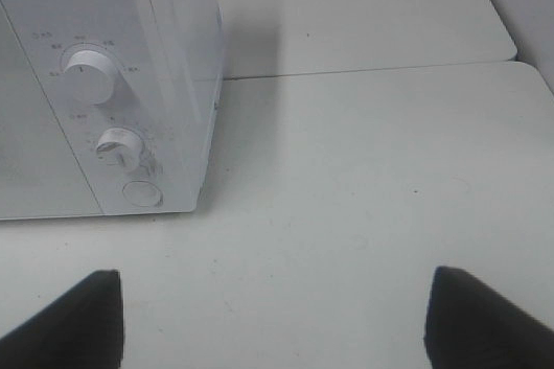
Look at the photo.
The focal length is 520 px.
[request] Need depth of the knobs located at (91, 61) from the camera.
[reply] 14.8 inches.
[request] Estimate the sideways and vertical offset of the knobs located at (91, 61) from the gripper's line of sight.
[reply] Left: 4.9 inches and up: 0.5 inches.
